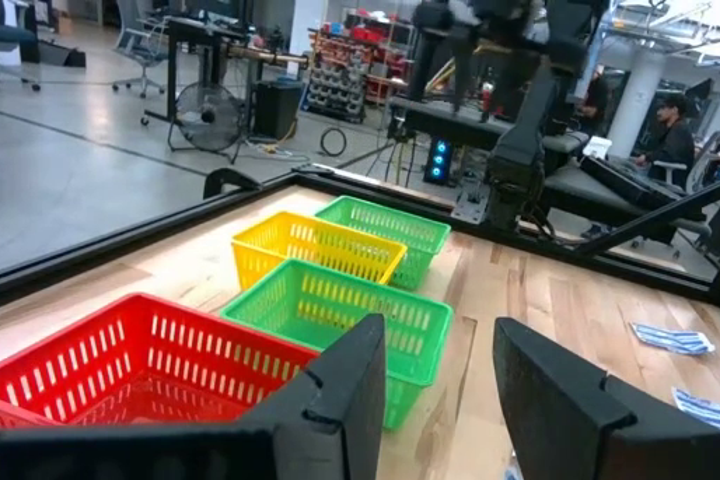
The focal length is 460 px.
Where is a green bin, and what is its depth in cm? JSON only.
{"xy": [307, 301], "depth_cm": 42.3}
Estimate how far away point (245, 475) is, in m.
0.036
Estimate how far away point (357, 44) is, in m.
3.808
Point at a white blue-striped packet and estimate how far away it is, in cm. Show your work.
Position in the image: (684, 342)
Edges: (636, 335), (714, 346)
Size in the image = sqrt((714 - 636)**2 + (346 - 335)**2) = 79 px
True size ~ 10.1 cm
Depth = focal length * true size / size in the image = 460 * 10.1 / 79 = 58.8 cm
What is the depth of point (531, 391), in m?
0.082
